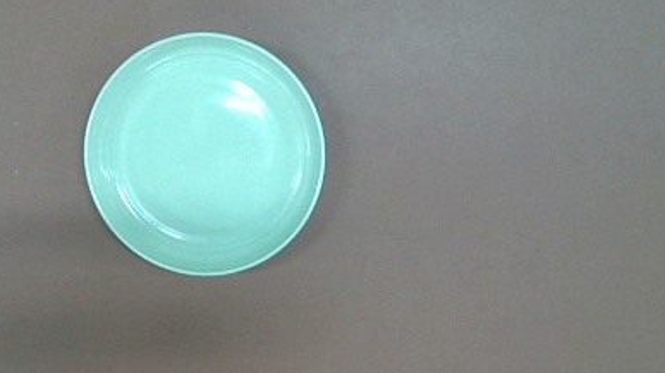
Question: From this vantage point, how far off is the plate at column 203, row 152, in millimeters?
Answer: 567

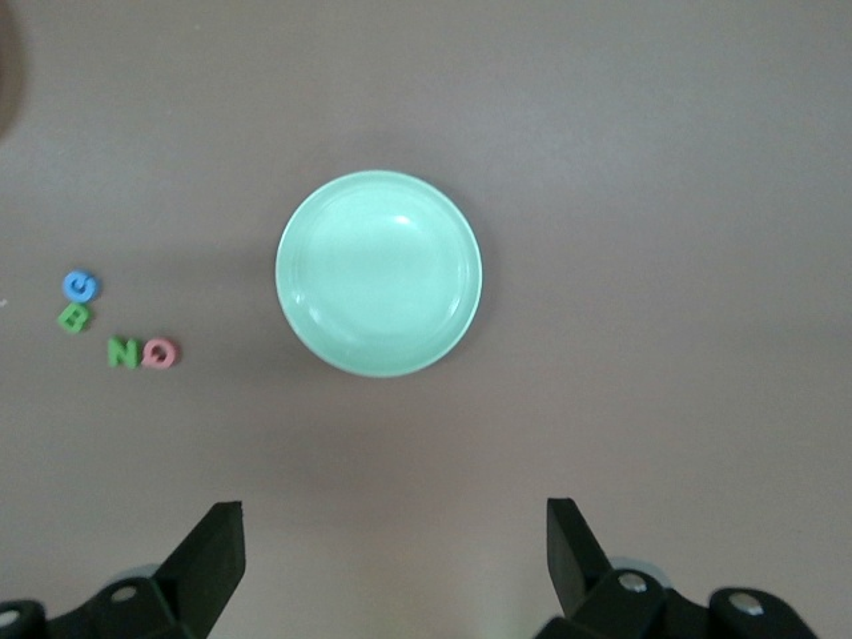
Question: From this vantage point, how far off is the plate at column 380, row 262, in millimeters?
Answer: 513

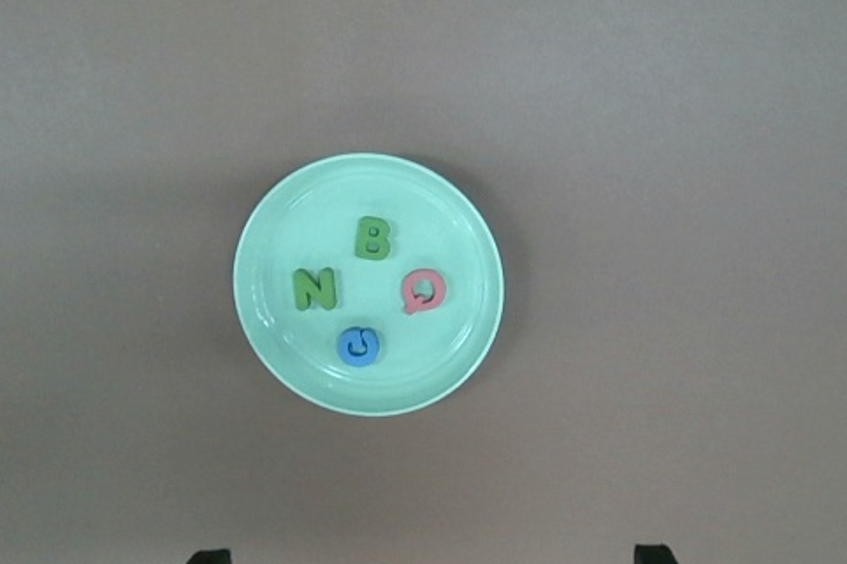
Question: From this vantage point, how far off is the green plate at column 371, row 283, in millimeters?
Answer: 520

